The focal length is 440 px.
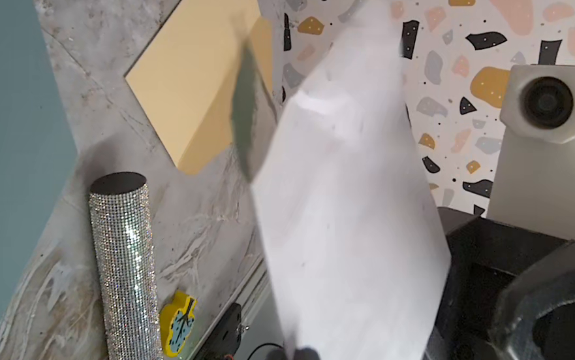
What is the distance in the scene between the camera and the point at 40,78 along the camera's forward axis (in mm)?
256

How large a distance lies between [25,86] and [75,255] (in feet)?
0.397

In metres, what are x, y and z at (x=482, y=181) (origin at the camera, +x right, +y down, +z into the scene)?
(0.293, 0.000, 0.660)

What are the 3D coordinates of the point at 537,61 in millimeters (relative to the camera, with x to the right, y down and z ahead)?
(334, -149, 565)

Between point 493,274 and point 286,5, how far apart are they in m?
0.529

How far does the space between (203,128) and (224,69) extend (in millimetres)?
63

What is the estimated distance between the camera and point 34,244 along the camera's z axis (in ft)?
0.932

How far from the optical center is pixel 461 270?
197mm

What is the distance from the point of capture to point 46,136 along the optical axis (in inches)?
10.65

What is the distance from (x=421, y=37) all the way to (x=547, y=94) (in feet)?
1.461

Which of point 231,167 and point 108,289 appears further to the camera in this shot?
point 231,167

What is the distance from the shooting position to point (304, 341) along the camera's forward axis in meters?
0.099

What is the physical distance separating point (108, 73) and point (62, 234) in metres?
0.106

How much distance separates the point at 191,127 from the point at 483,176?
45.3 cm

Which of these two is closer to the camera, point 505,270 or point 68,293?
point 505,270

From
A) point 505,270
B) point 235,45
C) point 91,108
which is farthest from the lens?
point 235,45

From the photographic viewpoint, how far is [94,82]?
296 mm

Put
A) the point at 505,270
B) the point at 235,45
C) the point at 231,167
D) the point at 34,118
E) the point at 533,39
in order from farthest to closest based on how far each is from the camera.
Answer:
the point at 533,39
the point at 231,167
the point at 235,45
the point at 34,118
the point at 505,270

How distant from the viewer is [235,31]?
45.7 centimetres

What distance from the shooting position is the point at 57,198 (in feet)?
0.955

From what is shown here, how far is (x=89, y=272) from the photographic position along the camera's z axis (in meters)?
0.336

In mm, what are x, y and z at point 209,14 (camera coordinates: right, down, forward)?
(-75, -148, 404)
